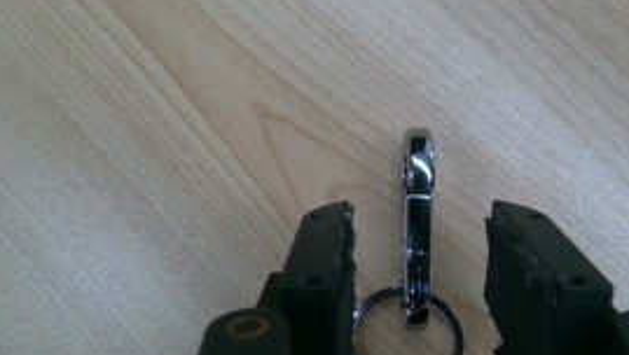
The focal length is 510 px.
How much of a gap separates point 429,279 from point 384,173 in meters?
0.030

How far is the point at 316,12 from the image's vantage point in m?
0.144

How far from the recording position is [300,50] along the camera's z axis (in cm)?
14.3

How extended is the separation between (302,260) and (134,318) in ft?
0.263

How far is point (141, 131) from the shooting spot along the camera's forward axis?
0.148 m

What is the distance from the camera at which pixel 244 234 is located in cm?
13.9

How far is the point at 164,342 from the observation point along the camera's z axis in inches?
5.47

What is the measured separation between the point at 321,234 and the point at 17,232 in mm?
104

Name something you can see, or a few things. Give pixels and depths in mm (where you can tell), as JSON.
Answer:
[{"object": "silver snap-hook clip", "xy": [417, 220], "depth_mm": 120}, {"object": "key ring", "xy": [405, 346]}]

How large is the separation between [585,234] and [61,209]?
14.2 cm

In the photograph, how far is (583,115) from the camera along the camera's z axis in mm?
127

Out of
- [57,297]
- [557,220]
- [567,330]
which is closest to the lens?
[567,330]

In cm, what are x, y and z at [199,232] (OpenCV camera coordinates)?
(-3.0, 1.5, 14.2)

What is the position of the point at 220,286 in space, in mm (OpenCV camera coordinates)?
(-25, 29, 138)

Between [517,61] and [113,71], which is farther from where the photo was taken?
[113,71]

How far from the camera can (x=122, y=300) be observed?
143 millimetres

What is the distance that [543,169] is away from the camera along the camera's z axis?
127 millimetres

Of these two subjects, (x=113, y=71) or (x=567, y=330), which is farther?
(x=113, y=71)
